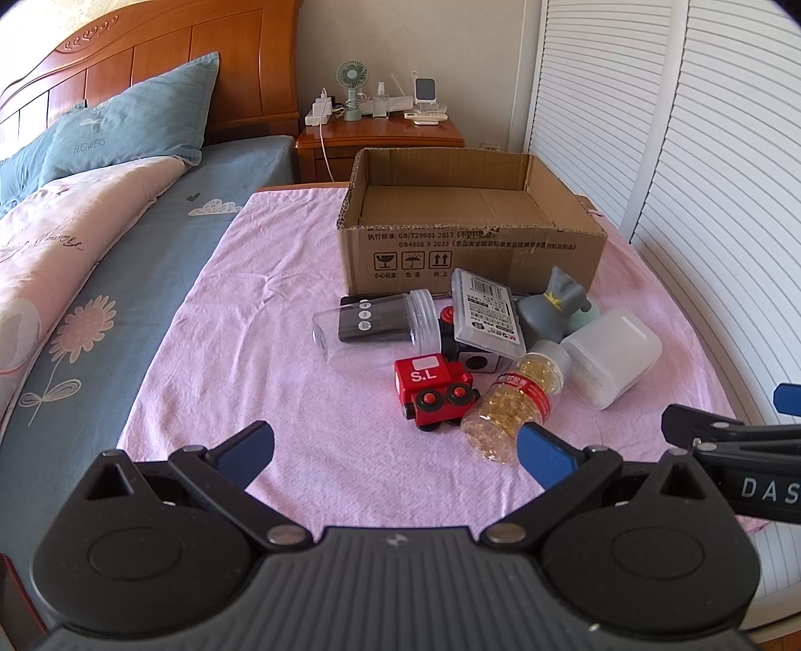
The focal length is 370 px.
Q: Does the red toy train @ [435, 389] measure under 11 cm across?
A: yes
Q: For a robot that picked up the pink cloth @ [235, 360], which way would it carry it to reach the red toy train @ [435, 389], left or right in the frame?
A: right
